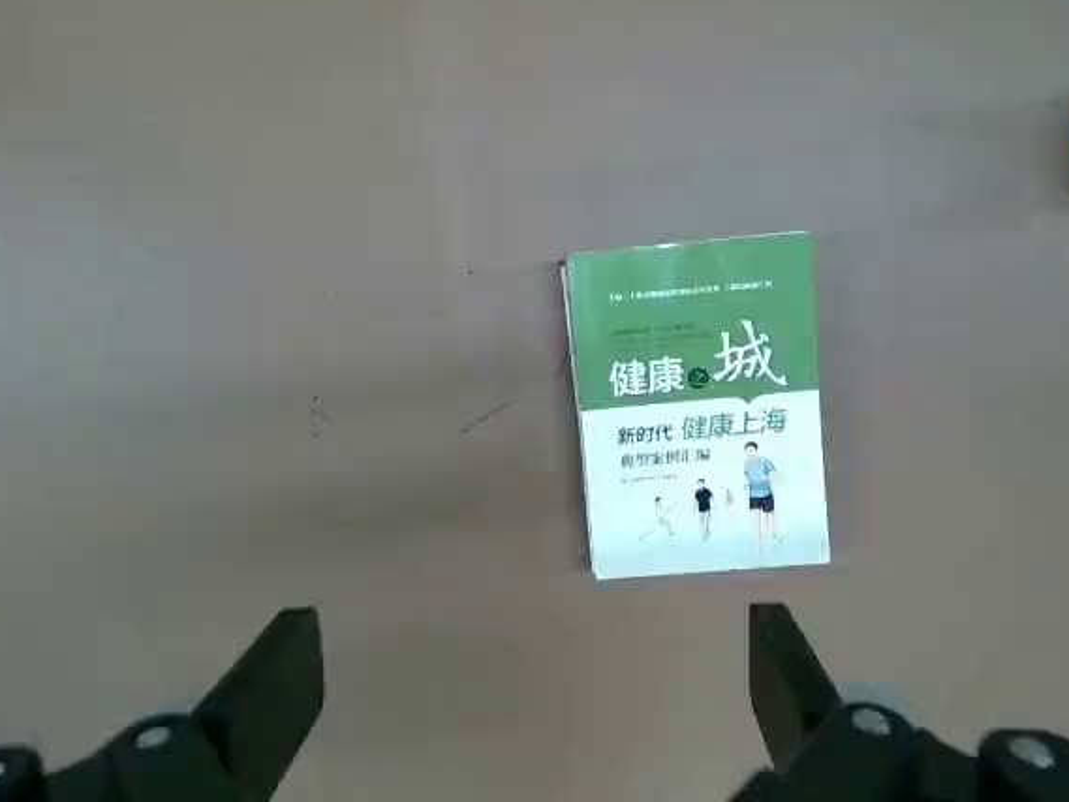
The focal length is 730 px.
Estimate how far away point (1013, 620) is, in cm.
57.8
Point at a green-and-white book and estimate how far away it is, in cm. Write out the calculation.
Position in the image: (694, 404)
Edges: (686, 243), (714, 572)
Apparent span = √((714 − 686)² + (572 − 243)²) = 330 px
True span ≈ 24.0 cm
Depth = focal length × true span ÷ apparent span = 730 × 24.0 ÷ 330 = 53.1 cm
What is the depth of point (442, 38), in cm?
54.0
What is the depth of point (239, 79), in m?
0.542
